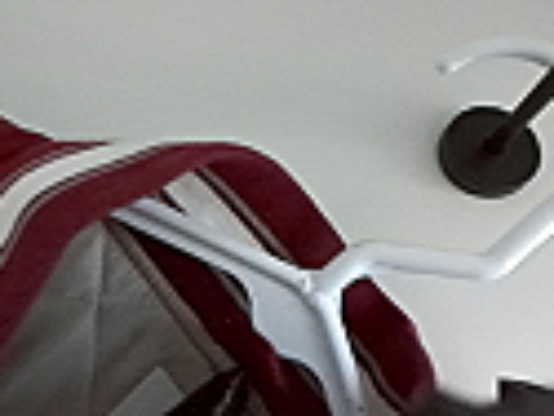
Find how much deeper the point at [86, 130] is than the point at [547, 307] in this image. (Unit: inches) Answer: 1.3 in
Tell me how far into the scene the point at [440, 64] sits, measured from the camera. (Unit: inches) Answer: 8.4 in
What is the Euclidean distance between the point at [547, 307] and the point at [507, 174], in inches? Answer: 2.6 in
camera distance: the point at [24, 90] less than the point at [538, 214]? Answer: No
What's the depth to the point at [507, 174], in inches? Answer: 7.5 in
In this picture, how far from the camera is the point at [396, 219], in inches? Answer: 7.5 in
